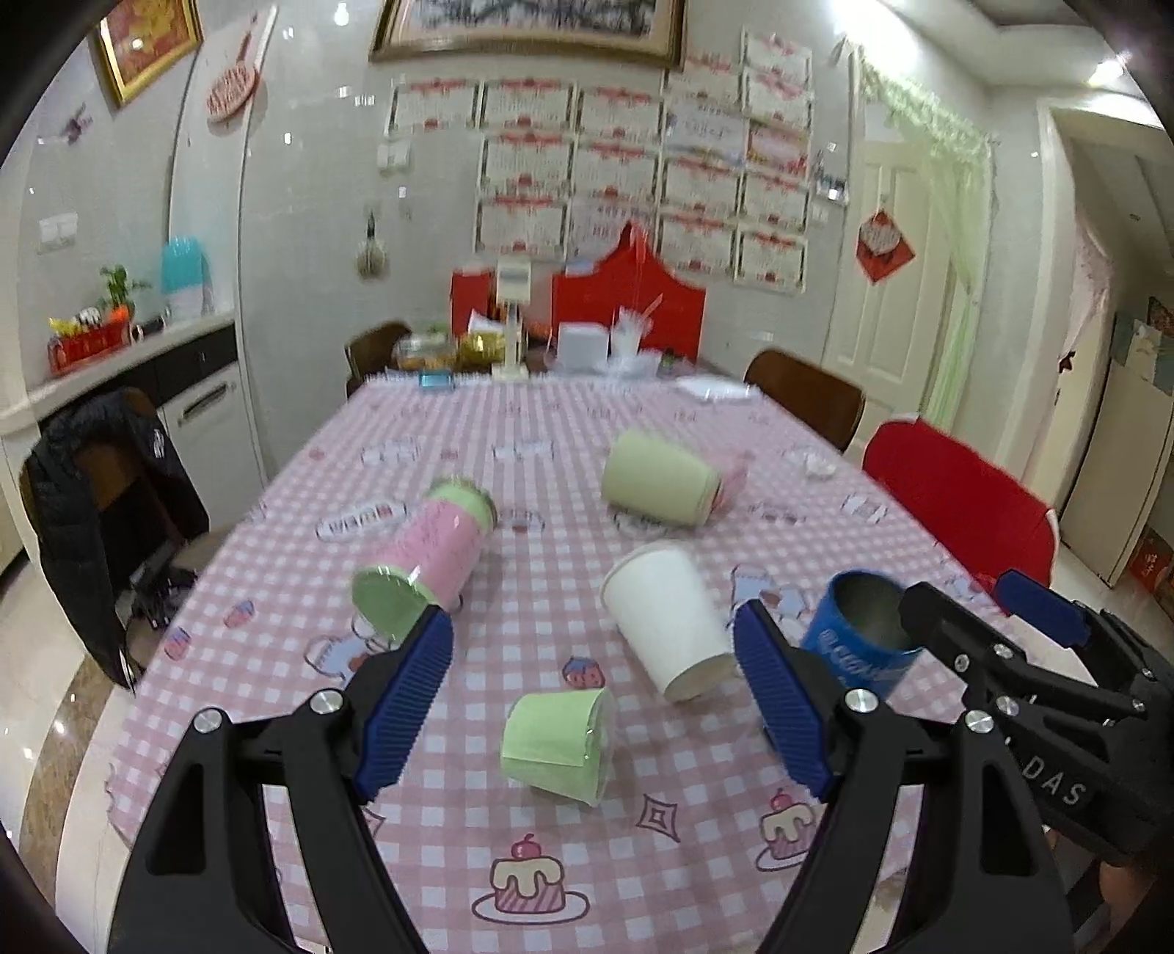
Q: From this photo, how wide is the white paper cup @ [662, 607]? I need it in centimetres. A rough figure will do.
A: ~6 cm
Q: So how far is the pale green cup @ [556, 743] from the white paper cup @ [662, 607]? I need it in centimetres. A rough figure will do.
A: ~11 cm
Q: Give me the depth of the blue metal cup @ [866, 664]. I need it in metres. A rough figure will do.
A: ~0.17 m
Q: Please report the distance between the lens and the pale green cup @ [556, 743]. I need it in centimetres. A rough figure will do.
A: ~18 cm
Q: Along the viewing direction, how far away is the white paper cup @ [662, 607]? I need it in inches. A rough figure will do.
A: ~11 in
